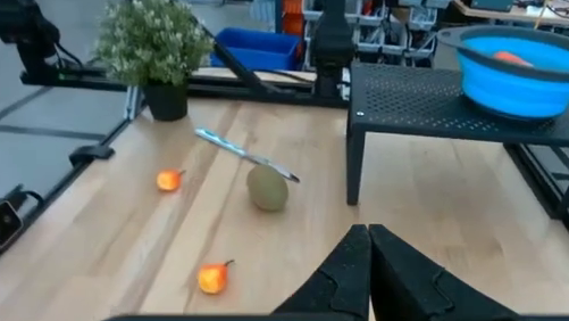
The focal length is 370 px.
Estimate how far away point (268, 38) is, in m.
2.45
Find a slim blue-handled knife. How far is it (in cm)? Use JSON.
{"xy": [206, 134], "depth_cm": 64.3}
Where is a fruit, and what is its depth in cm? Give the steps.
Position in the image: (266, 181)
Edge pixels: (267, 166), (267, 210)
Span in the image = 210 - 166 = 44 px
Real span ≈ 5.9 cm
Depth = focal length · real span / span in the image = 370 · 5.9 / 44 = 49.6 cm
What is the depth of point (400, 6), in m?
2.15
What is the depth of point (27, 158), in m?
1.86
